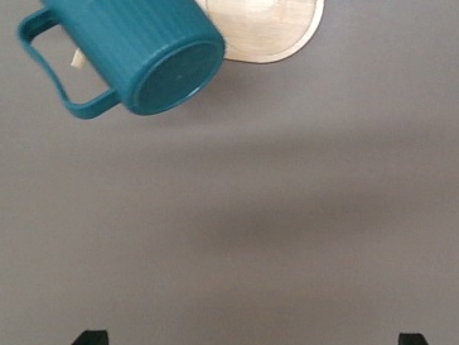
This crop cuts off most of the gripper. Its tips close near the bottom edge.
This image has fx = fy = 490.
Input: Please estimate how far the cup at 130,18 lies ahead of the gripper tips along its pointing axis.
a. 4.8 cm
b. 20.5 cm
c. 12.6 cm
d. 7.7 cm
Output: c.
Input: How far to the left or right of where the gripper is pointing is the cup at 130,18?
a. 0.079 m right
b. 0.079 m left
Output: b.
